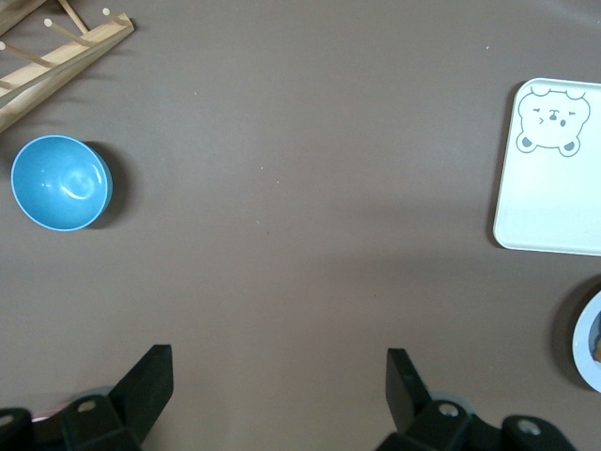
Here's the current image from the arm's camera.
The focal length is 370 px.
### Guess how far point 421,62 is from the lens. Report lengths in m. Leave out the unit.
0.550

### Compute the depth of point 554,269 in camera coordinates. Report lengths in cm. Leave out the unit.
60.6

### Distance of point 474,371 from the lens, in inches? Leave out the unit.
24.8

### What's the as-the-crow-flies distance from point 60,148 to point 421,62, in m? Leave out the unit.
0.549

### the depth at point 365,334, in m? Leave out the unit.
0.613

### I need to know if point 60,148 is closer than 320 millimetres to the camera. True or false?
false

